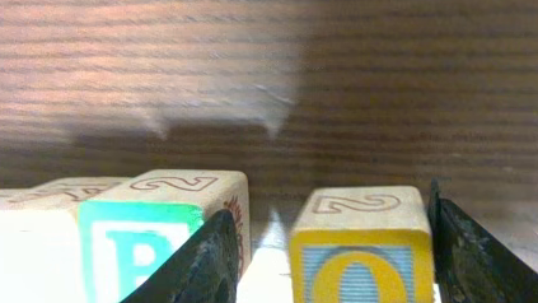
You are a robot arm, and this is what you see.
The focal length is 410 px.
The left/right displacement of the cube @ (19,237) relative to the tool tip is 2.7 in left.
